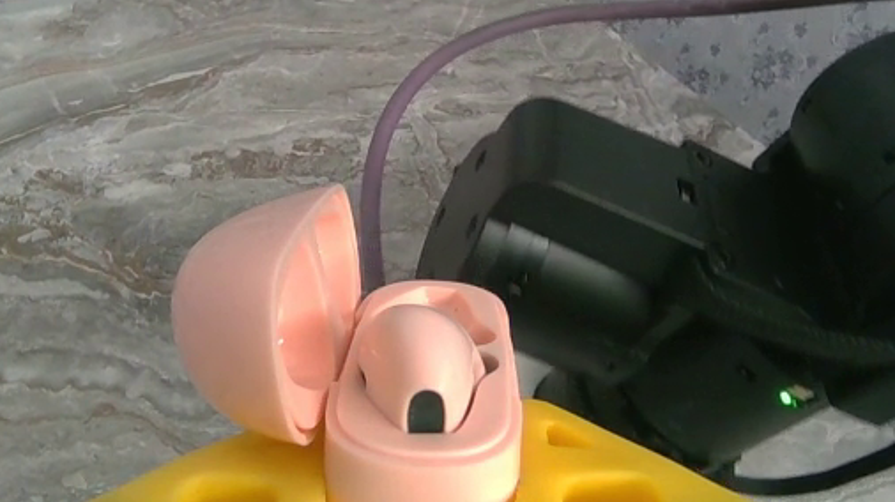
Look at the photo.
The lid or the earbud: which is wider in real life?
(A) the lid (B) the earbud
(A) the lid
Look at the lid: is the earbud to its left or its right in the photo?
(A) left (B) right
(B) right
